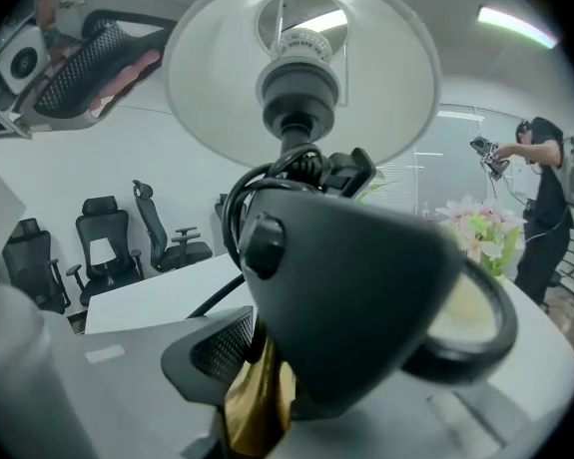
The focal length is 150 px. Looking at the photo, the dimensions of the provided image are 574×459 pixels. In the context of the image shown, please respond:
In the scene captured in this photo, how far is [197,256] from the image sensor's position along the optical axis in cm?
119.0

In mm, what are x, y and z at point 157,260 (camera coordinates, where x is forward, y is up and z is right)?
(1006, -264, -1098)

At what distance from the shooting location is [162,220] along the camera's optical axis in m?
1.336

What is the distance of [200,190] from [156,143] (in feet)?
2.526

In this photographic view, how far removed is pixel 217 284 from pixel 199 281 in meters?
0.049

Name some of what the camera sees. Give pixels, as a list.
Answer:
- cord (238, 208)

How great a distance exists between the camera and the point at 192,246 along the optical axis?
51.29 inches

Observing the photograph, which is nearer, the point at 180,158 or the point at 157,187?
the point at 157,187

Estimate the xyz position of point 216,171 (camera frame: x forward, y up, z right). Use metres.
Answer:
(1.888, 0.819, -0.969)

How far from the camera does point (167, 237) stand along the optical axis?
1286mm

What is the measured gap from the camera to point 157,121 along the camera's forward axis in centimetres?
113.8

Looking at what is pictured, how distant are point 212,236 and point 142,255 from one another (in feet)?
2.935

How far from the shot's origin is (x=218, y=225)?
1.957 metres

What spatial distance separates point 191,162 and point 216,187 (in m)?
0.467

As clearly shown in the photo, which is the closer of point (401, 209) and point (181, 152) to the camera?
point (181, 152)

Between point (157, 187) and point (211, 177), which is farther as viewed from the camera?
point (211, 177)

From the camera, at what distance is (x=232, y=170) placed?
83.11 inches

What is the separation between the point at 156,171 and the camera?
1.236m
